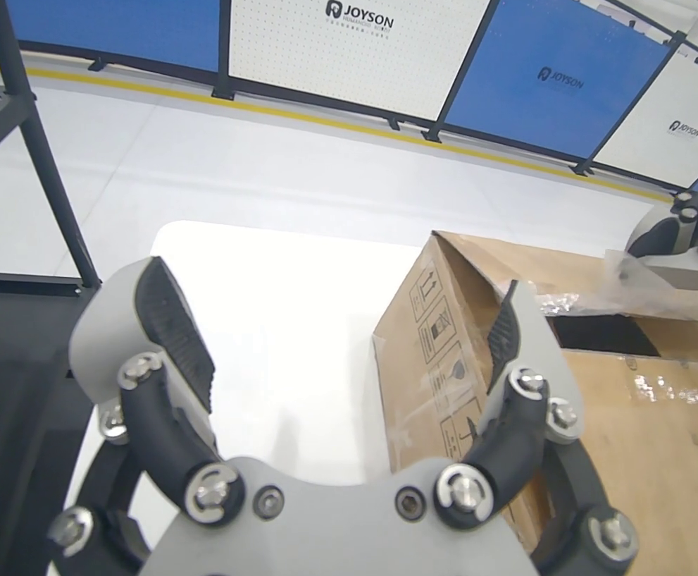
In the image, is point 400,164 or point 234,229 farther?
point 400,164

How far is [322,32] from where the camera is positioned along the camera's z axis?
1824 millimetres

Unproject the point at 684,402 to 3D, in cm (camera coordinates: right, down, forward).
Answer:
(21.0, 7.3, 20.4)

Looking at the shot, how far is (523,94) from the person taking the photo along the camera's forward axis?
227.5 cm

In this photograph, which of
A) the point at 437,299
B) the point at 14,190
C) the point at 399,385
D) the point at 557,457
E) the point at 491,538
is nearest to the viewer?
the point at 491,538

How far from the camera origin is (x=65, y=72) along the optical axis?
1.699 metres

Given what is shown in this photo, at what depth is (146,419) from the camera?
0.065 m

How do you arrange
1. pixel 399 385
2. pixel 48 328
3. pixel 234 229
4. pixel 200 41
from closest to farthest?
pixel 399 385, pixel 234 229, pixel 48 328, pixel 200 41

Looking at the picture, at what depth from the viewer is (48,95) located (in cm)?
153.9

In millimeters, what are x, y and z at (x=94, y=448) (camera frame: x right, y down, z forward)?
(-198, 126, 254)

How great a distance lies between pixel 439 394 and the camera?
0.807 feet

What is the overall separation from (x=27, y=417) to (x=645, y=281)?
2.283 feet

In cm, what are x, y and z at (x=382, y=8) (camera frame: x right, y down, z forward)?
(19.2, -158.5, 176.7)

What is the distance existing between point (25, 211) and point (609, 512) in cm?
159.1

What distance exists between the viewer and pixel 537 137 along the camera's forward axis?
256.6cm

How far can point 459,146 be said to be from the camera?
246.7 centimetres

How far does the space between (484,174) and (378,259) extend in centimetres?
212.6

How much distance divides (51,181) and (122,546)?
1.761 ft

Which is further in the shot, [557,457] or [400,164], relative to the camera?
[400,164]

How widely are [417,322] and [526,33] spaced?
2.547 meters

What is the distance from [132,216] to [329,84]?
4.956ft

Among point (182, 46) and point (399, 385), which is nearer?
point (399, 385)

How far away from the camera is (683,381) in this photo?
21.3 centimetres
